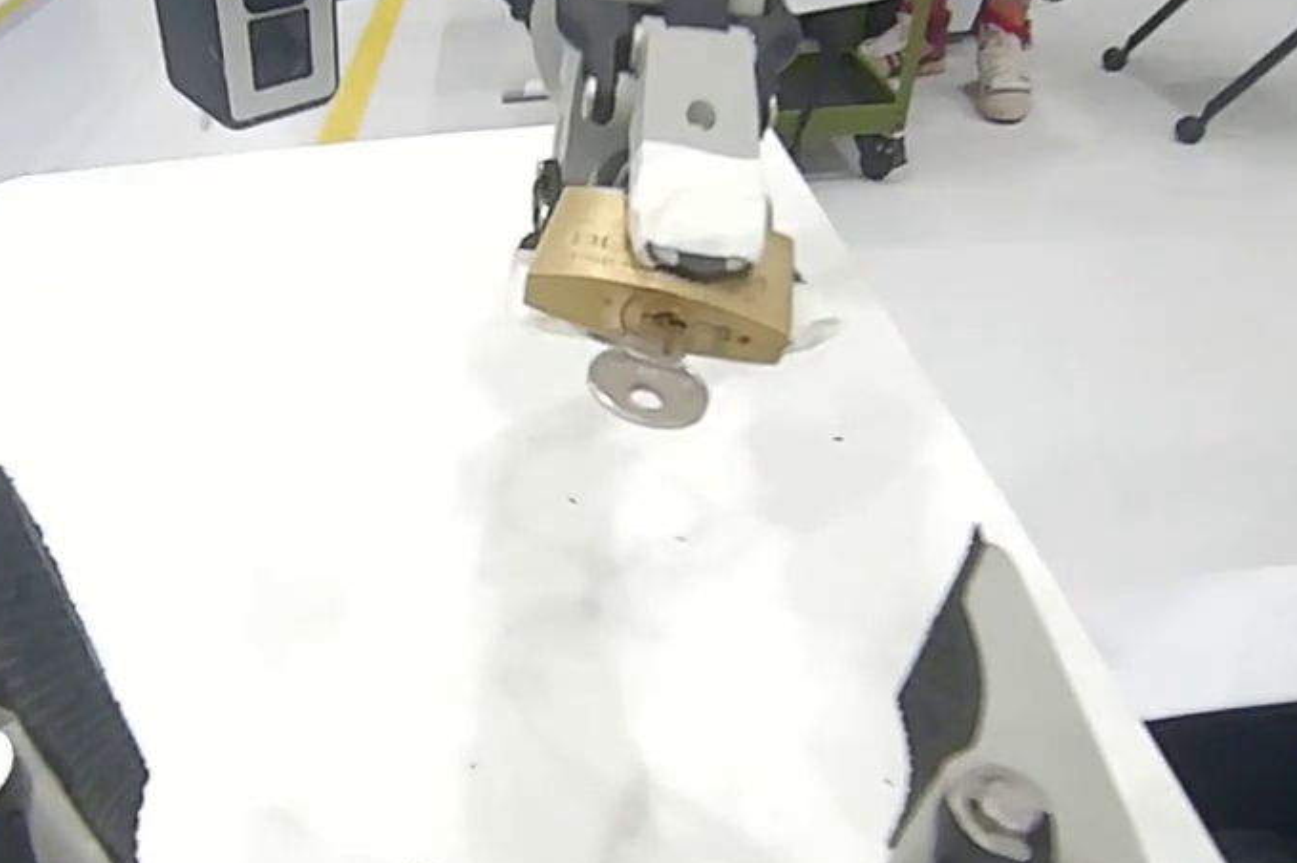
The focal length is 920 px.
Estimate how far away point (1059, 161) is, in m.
1.939
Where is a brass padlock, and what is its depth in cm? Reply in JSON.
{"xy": [589, 277], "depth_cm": 15.1}
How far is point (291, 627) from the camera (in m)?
0.356
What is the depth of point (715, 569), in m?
0.363
